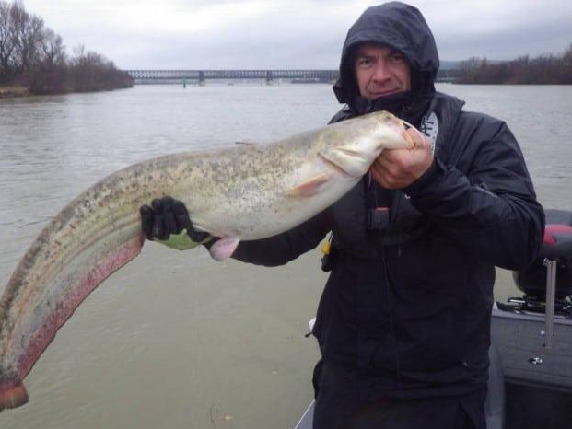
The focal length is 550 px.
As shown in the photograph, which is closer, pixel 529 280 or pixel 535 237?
pixel 535 237

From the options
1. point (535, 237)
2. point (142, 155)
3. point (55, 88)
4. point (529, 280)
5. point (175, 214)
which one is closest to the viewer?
point (535, 237)

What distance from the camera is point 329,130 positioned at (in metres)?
2.62

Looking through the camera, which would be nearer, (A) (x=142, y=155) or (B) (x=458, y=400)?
(B) (x=458, y=400)

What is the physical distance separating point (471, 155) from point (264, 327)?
382cm

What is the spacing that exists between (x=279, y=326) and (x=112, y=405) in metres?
1.90

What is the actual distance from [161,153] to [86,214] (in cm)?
1529

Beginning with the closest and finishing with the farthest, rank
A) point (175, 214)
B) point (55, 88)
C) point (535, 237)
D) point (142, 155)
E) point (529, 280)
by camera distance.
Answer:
1. point (535, 237)
2. point (175, 214)
3. point (529, 280)
4. point (142, 155)
5. point (55, 88)

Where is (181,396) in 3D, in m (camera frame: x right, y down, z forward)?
(-0.89, 1.56, 4.67)

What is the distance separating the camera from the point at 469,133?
2.39m

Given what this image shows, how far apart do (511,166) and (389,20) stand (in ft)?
2.85

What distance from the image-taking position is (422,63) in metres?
2.56

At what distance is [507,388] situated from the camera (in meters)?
3.12

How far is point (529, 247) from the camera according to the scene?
2.21 m

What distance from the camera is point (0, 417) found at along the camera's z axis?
172 inches

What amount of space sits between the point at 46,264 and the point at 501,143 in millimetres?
2146

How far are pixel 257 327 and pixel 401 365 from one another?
3551mm

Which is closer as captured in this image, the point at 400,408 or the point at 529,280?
the point at 400,408

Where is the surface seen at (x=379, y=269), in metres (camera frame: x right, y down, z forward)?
(0.41, 0.24, 2.39)

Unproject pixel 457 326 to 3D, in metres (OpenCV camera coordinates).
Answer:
(0.73, 0.48, 2.34)

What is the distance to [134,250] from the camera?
281cm

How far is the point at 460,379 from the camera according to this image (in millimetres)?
2334

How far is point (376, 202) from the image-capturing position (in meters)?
2.54
